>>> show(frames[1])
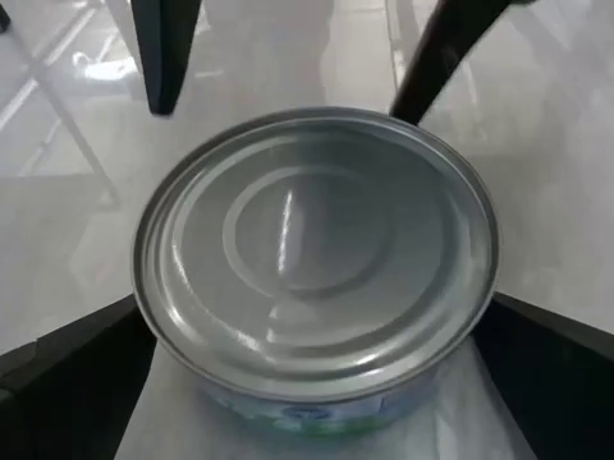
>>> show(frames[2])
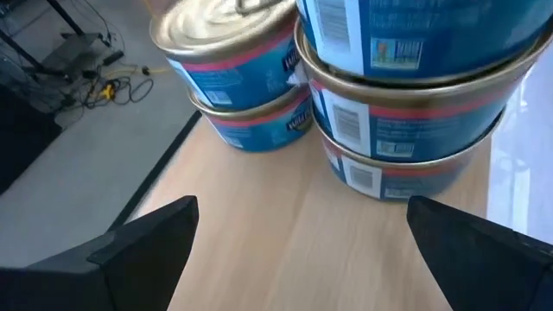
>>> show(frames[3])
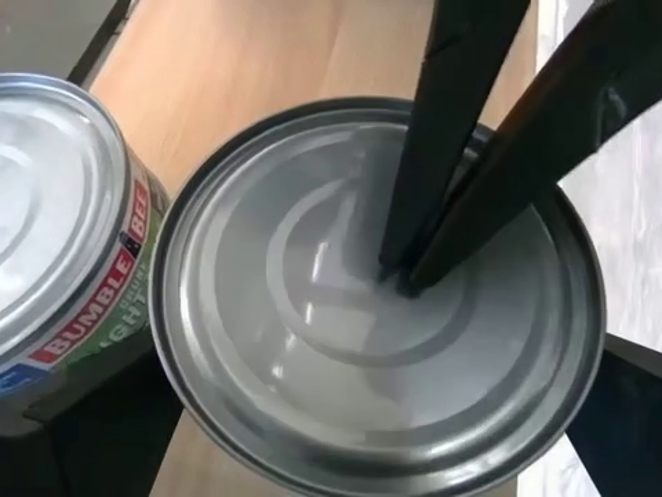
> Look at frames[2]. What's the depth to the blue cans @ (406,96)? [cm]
about 9.0 cm
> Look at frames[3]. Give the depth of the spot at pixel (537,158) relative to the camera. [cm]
about 7.3 cm
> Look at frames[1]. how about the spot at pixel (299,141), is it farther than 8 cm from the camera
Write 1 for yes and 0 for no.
1
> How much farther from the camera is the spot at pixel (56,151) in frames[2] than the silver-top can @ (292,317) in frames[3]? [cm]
181.0 cm
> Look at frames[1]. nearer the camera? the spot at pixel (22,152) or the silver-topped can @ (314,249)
the silver-topped can @ (314,249)
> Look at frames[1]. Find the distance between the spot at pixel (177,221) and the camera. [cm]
about 9.5 cm
